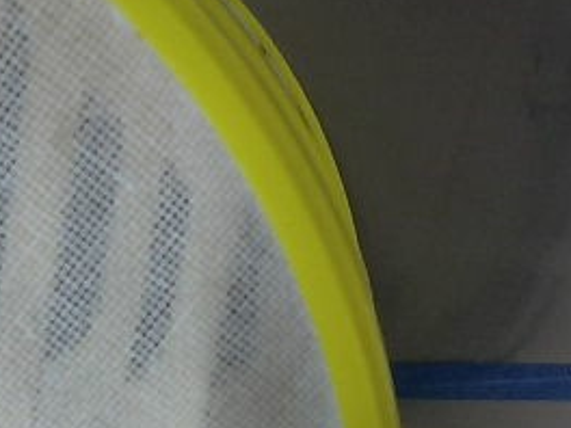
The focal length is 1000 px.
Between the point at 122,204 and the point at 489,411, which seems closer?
the point at 122,204

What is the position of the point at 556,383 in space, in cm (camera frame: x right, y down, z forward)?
(6.8, 4.3, 25.0)

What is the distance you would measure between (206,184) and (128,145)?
0.52 inches

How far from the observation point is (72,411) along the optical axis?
161 millimetres

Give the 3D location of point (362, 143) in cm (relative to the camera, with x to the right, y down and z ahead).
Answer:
(1.8, -1.7, 23.8)

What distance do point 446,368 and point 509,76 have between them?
0.239 ft

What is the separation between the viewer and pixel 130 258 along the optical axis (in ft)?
0.52

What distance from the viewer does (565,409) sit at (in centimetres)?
25.1

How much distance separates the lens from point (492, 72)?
0.23m

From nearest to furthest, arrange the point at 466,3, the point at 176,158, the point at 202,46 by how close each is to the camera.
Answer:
the point at 202,46 < the point at 176,158 < the point at 466,3

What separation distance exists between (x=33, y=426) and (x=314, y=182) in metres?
0.06

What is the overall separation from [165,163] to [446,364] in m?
0.12

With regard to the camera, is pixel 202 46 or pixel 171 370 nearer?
pixel 202 46

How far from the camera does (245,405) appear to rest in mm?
158

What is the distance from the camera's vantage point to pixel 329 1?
23.2cm

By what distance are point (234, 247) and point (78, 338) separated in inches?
1.19

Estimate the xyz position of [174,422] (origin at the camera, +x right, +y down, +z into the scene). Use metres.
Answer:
(-0.018, 0.034, 0.160)

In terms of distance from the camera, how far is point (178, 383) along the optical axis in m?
0.16

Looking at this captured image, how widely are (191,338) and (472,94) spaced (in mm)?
108

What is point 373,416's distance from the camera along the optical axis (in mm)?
139

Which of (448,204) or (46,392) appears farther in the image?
(448,204)

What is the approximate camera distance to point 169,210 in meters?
0.15

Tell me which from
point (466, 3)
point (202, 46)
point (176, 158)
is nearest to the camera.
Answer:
point (202, 46)
